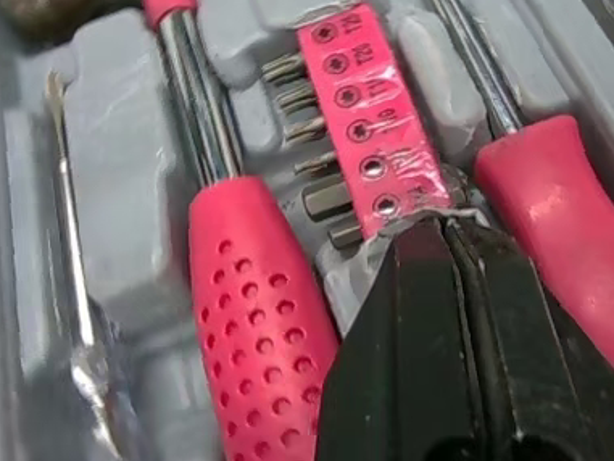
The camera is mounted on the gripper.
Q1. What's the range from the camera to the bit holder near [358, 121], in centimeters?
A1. 10.4 centimeters

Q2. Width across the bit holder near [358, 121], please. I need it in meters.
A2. 0.014 meters

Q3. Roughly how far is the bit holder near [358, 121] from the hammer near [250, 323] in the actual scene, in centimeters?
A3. 3.6 centimeters

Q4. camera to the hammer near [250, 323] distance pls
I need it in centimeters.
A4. 9.2 centimeters

